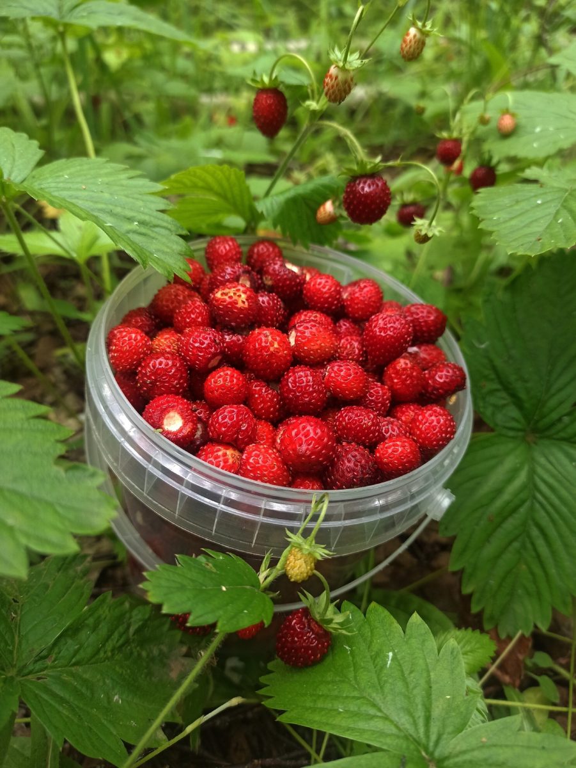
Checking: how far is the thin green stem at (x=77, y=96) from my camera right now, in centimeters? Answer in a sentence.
That's 34.3 cm.
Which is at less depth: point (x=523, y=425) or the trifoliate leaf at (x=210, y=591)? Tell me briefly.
Going with the trifoliate leaf at (x=210, y=591).
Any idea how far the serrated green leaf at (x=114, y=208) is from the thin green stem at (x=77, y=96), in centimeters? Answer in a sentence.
I get 12.0 cm.
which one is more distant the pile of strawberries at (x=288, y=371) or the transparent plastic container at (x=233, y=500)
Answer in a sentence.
That would be the pile of strawberries.
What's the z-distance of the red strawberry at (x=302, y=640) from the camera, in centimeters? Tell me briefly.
Approximately 22.6 cm.
